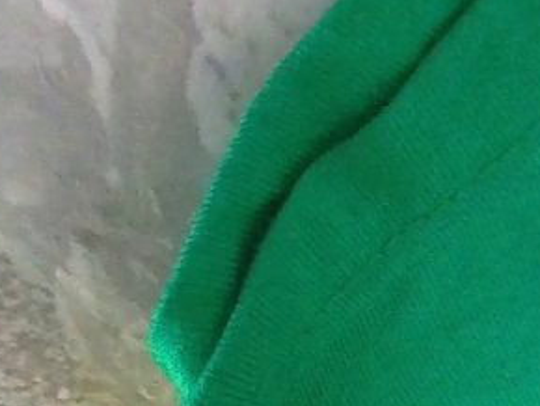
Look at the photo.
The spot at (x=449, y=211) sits 0.083 m from the camera.
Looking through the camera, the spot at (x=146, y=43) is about 0.074 m away.
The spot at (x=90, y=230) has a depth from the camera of 0.082 m.
